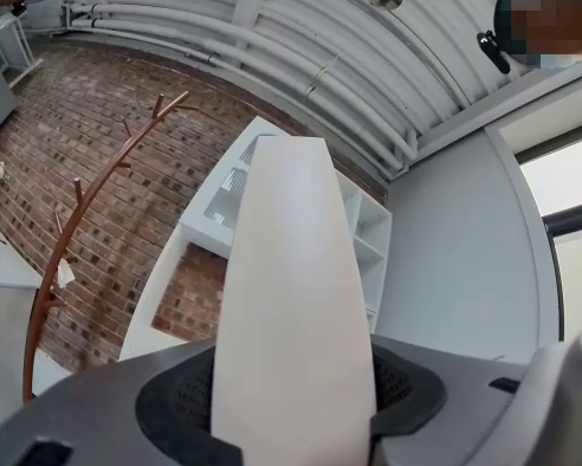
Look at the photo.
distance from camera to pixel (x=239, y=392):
56 millimeters
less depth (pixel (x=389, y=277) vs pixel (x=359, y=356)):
pixel (x=359, y=356)
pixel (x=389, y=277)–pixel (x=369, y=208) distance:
575 millimeters
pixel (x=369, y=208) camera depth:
1093 millimeters
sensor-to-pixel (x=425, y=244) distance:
1096 millimeters
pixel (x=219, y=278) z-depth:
850 millimeters
